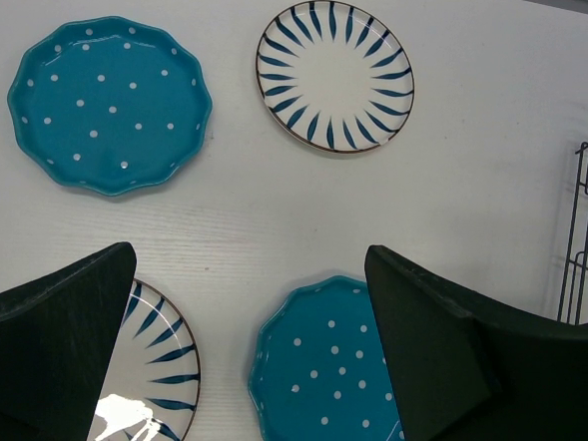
Prompt: If you guide a person sharing the camera's view toward the striped plate at pixel column 147, row 403 by clock directions, with 12 straight ahead, is it closer to 3 o'clock or 9 o'clock? Format: JSON
Response: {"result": "9 o'clock"}

Prompt: Splitting the image down the middle, would the left piece hold more or less of the striped plate at pixel column 147, row 403 than the right piece? Format: JSON
Response: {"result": "more"}

